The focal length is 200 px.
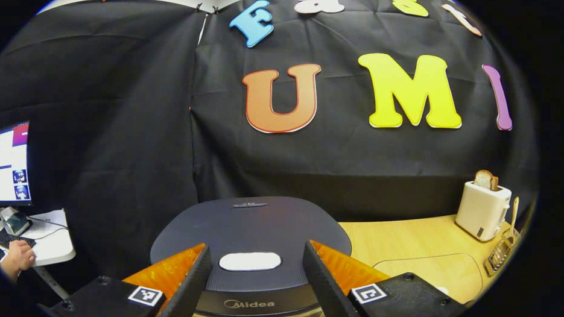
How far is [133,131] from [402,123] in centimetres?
96.9

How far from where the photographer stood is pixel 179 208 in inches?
28.06

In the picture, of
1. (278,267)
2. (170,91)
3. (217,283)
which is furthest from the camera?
(170,91)

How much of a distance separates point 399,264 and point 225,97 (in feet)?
2.737

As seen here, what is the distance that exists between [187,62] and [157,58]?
156 mm

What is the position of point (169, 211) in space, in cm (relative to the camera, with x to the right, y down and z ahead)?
(-47.7, 25.5, 68.3)

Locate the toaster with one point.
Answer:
(481, 210)

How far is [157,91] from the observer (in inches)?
25.88

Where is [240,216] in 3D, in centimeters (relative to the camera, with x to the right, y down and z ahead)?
(-4.7, 7.7, 20.8)

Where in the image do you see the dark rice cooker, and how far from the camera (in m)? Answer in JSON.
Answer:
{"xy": [250, 237], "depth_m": 0.167}

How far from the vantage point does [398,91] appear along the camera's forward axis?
18.62 inches

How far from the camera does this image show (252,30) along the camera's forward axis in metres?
0.690

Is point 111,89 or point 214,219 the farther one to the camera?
point 111,89

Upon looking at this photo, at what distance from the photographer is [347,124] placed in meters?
0.560

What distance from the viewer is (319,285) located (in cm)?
9.2

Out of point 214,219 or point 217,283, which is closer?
point 217,283

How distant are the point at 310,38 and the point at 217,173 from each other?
73.4 centimetres

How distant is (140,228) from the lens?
59.1 centimetres

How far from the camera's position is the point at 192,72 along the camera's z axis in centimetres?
76.6

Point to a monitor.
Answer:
(3, 164)
